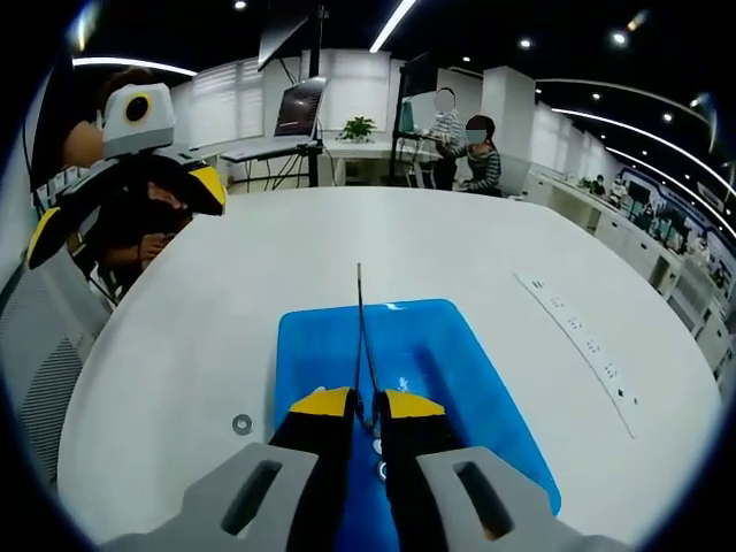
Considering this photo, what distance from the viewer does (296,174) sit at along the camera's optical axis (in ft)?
12.215

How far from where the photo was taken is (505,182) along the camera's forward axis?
166.9 centimetres

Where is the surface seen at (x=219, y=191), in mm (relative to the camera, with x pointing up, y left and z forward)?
(56, 97, 125)

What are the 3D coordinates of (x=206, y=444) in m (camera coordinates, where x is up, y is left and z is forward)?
(-0.112, 0.112, 0.108)

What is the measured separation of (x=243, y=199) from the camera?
1.780ft

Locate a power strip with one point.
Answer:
[587, 338]

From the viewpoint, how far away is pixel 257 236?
14.29 inches

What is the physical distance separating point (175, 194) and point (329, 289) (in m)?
0.181

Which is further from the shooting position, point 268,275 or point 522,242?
point 522,242

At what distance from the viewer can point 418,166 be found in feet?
6.474

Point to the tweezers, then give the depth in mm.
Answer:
[361, 320], 163 mm

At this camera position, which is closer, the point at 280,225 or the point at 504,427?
the point at 504,427

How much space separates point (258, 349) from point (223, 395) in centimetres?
5.3

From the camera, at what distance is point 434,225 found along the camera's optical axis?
432 mm

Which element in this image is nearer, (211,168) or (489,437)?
(489,437)

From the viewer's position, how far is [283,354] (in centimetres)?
12.8

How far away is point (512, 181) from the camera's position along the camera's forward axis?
5.453 feet

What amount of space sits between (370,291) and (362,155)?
1886 millimetres

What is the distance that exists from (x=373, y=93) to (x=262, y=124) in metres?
1.997

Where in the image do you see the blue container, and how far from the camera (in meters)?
[444, 358], 0.169 meters
